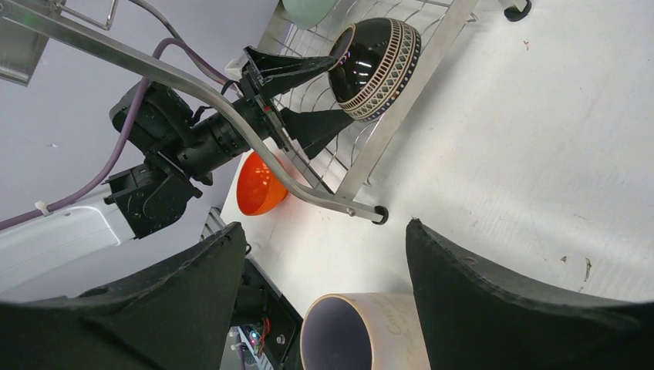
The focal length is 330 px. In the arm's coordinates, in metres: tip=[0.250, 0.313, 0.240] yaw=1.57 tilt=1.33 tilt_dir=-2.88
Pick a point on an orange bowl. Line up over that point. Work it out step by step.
Orange bowl: pixel (262, 192)
Spot straight below the gripper: (512, 263)
Error right in the picture ≈ -0.363 m
Error up in the picture ≈ 0.148 m
Picture right, in the arm's axes = (cos(yaw), sin(yaw)) = (cos(1.57), sin(1.57)) = (0.001, 1.000)
Picture up, in the arm's axes = (-sin(yaw), cos(yaw)) = (-1.000, 0.001)
Move = error right × picture right + error up × picture up = -0.363 × (0.001, 1.000) + 0.148 × (-1.000, 0.001) = (-0.148, -0.363) m
Target = tip + move = (0.250, 0.313) + (-0.148, -0.363) = (0.102, -0.050) m
Distance to move = √((-0.148)² + (-0.363)²) = 0.392 m
Lined up before moving (within 0.02 m)? 0.392 ≥ 0.02, so no
